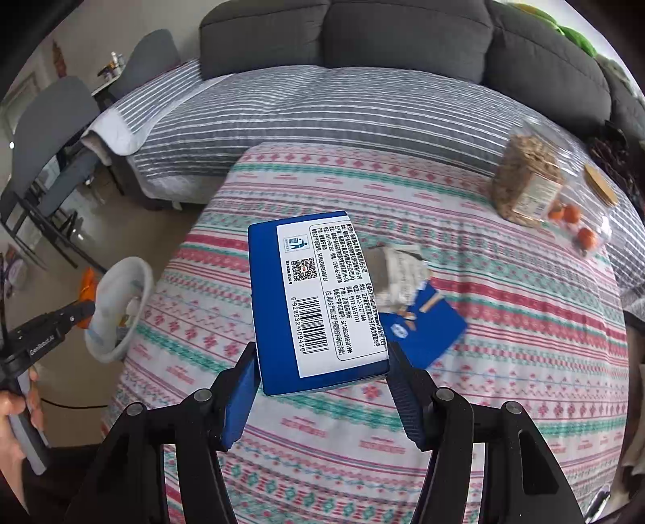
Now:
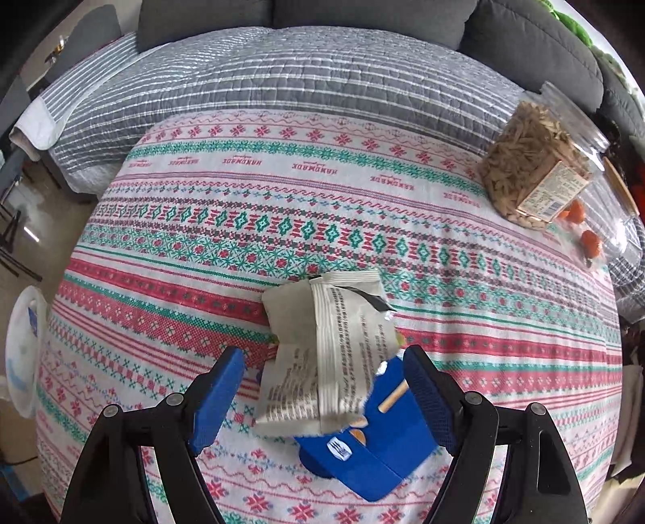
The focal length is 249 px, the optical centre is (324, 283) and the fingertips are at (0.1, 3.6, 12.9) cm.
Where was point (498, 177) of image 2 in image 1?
[499, 190]
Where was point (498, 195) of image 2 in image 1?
[499, 203]
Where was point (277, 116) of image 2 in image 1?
[349, 152]
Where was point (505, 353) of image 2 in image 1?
[502, 299]
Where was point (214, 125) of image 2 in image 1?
[304, 154]
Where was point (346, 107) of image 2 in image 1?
[395, 145]
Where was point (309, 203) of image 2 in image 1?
[376, 208]
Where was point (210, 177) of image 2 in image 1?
[309, 189]
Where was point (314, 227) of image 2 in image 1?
[381, 222]
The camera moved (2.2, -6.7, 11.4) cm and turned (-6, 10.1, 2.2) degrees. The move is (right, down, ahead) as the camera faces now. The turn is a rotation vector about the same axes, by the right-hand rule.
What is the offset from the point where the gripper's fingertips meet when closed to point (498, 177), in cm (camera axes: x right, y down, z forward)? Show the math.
In image 1: (499, 190)
Lens distortion: too large to triangulate
Estimated depth ≈ 19.4 cm
Right of the camera ≈ 18.0 cm
Down from the camera ≈ -11.0 cm
From the fingertips = (right, down, depth) - fingertips = (18.0, -11.0, 19.4) - (0.1, 3.6, 12.9) = (17.9, -14.6, 6.5) cm
Would the fingertips close on that exact spot? no
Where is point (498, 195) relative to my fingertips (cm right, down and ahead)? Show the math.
In image 1: (499, 203)
Lens distortion: too large to triangulate
Estimated depth ≈ 19.6 cm
Right of the camera ≈ 17.6 cm
Down from the camera ≈ -8.9 cm
From the fingertips = (right, down, depth) - fingertips = (17.6, -8.9, 19.6) - (0.1, 3.6, 12.9) = (17.5, -12.5, 6.7) cm
Would the fingertips close on that exact spot? no
